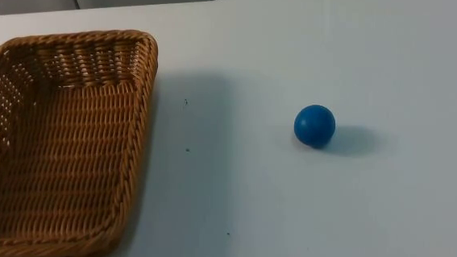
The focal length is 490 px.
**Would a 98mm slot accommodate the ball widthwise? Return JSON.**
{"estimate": true}

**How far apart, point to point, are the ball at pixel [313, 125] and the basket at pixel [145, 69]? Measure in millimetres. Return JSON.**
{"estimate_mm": 182}

